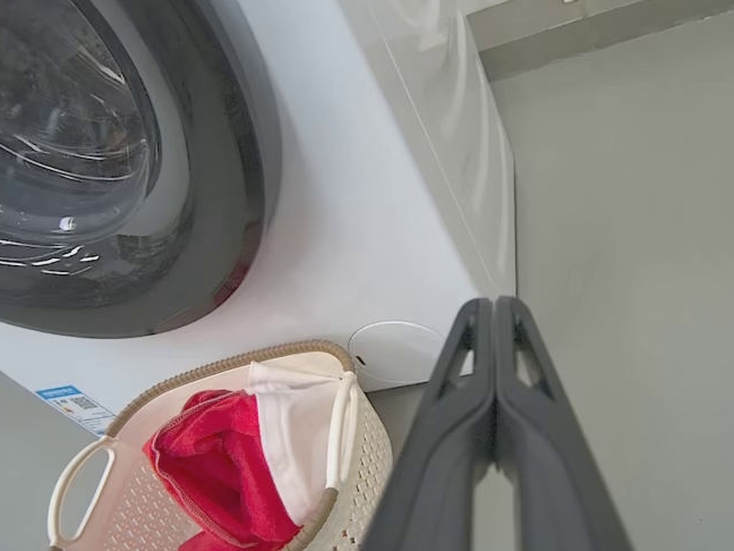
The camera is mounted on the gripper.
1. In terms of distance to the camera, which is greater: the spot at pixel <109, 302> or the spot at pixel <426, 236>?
spot at pixel <109, 302>
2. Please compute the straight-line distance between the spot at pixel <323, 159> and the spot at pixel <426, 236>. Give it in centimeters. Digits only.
11.0
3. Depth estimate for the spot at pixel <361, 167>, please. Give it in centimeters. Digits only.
45.9
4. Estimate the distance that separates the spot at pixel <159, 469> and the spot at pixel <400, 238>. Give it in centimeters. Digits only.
28.6
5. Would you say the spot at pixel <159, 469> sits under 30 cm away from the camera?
Nope
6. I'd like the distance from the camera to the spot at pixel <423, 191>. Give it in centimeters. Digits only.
46.4
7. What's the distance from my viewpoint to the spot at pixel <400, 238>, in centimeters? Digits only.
50.4
